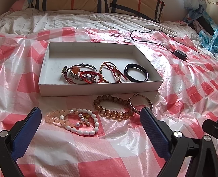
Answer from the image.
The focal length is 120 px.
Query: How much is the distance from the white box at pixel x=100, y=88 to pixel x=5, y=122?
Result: 19.0 centimetres
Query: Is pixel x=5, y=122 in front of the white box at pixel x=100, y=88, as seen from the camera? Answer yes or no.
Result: yes
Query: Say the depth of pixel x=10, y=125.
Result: 13.7 centimetres
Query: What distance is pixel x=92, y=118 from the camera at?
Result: 21.3 centimetres
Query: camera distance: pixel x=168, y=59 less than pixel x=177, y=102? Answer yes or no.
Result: no
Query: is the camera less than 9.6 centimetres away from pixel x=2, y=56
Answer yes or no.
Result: no
